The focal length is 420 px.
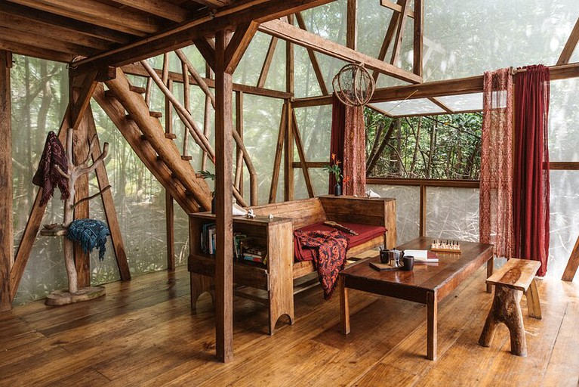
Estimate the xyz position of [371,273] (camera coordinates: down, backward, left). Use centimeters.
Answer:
(63, -330, -65)

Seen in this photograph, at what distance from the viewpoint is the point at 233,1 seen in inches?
106

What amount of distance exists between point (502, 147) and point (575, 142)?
2.58 feet

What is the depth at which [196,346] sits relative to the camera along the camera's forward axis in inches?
123

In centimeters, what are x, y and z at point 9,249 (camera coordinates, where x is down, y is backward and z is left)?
(54, -398, 268)

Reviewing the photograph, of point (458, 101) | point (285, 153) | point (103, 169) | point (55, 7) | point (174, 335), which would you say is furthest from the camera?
point (285, 153)

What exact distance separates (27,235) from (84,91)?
5.02 feet

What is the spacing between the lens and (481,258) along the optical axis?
3.85 metres

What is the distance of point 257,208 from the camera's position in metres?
4.28

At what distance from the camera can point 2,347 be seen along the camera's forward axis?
3160mm

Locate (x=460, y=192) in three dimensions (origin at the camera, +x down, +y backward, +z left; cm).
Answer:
(-2, -574, -235)

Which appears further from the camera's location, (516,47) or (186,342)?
(516,47)

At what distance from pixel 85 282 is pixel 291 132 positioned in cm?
410

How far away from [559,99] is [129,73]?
5.13 m

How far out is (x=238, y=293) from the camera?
144 inches

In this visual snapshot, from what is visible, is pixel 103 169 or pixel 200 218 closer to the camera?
pixel 200 218

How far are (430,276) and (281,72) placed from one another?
491 cm

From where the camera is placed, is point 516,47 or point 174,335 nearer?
point 174,335

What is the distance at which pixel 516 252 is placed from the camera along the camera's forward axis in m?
5.07

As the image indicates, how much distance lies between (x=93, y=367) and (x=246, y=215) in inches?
63.9

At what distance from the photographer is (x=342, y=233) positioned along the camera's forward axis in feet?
15.2

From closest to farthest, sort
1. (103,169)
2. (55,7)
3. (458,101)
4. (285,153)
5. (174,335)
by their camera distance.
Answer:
(55,7), (174,335), (103,169), (458,101), (285,153)

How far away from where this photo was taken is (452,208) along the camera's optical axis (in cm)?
580
